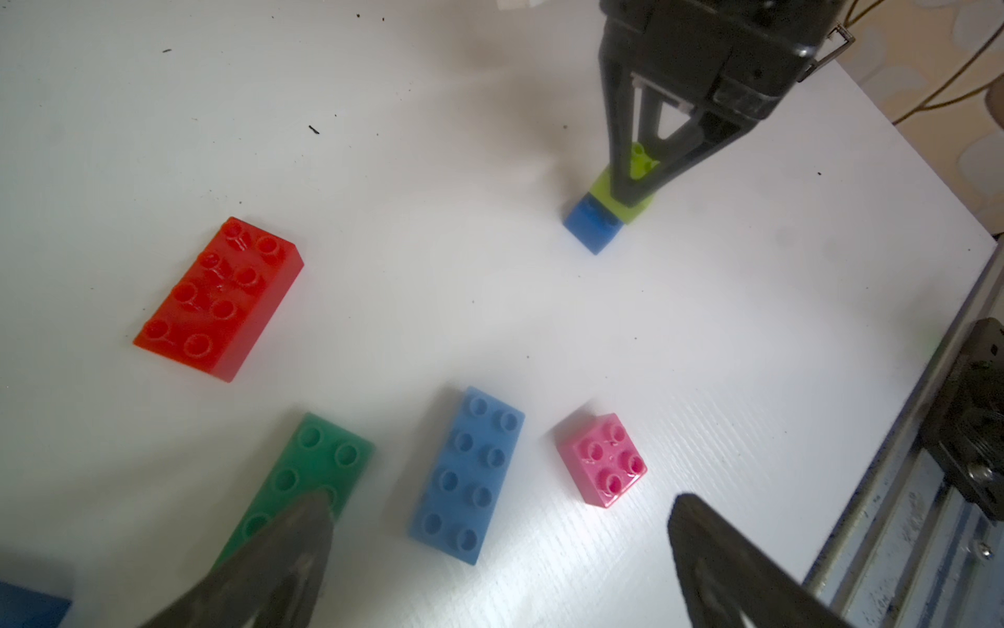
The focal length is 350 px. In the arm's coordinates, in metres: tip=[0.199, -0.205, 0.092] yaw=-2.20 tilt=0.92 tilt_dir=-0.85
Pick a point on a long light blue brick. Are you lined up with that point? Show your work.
Long light blue brick: pixel (470, 472)
Going straight down, the gripper lands at: (459, 499)
Offset right in the image ~ 0.004 m
Offset up in the image ~ 0.010 m
Image right, in the arm's axes = (cos(yaw), sin(yaw)) = (cos(-2.20), sin(-2.20)) = (-0.589, -0.808)
Image up, in the arm's axes = (-sin(yaw), cos(yaw)) = (0.808, -0.589)
Move = offset right * image right + offset up * image up = 0.004 * (-0.589, -0.808) + 0.010 * (0.808, -0.589) = (0.006, -0.009) m
Target = tip + move = (0.199, -0.205) + (0.006, -0.009) = (0.205, -0.214) m
Length of the move = sqrt(0.006**2 + (-0.009)**2) = 0.011 m
Lined up (within 0.02 m)? 0.011 < 0.02, so yes
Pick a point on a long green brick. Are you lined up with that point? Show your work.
Long green brick: pixel (315, 467)
Going straight down, the gripper lands at: (459, 499)
Offset right in the image ~ -0.059 m
Offset up in the image ~ 0.011 m
Image right, in the arm's axes = (cos(yaw), sin(yaw)) = (cos(-2.20), sin(-2.20)) = (-0.589, -0.808)
Image up, in the arm's axes = (-sin(yaw), cos(yaw)) = (0.808, -0.589)
Move = offset right * image right + offset up * image up = -0.059 * (-0.589, -0.808) + 0.011 * (0.808, -0.589) = (0.044, 0.041) m
Target = tip + move = (0.199, -0.205) + (0.044, 0.041) = (0.243, -0.164) m
Length of the move = sqrt(0.044**2 + 0.041**2) = 0.060 m
Lined up (within 0.02 m)? 0.060 >= 0.02, so no
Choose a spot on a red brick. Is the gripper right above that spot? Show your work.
Red brick: pixel (217, 296)
Going straight down, the gripper lands at: (459, 499)
Offset right in the image ~ -0.111 m
Offset up in the image ~ 0.075 m
Image right, in the arm's axes = (cos(yaw), sin(yaw)) = (cos(-2.20), sin(-2.20)) = (-0.589, -0.808)
Image up, in the arm's axes = (-sin(yaw), cos(yaw)) = (0.808, -0.589)
Move = offset right * image right + offset up * image up = -0.111 * (-0.589, -0.808) + 0.075 * (0.808, -0.589) = (0.126, 0.046) m
Target = tip + move = (0.199, -0.205) + (0.126, 0.046) = (0.325, -0.159) m
Length of the move = sqrt(0.126**2 + 0.046**2) = 0.134 m
Lined up (within 0.02 m)? 0.134 >= 0.02, so no
